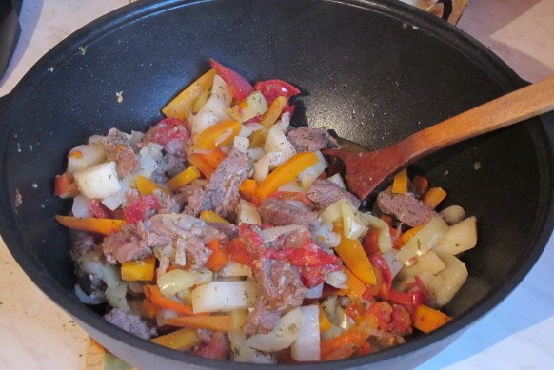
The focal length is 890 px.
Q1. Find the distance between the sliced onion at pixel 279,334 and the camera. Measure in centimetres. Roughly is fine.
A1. 47 cm

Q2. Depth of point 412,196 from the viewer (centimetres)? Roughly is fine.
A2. 55 cm

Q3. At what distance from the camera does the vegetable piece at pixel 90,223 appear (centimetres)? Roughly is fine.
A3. 52 cm

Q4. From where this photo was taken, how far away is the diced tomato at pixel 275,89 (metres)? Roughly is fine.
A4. 0.60 m

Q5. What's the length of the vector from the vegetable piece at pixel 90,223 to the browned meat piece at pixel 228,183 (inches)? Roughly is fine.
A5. 3 in

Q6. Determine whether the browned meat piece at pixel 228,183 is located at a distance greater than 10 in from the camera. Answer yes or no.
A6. yes

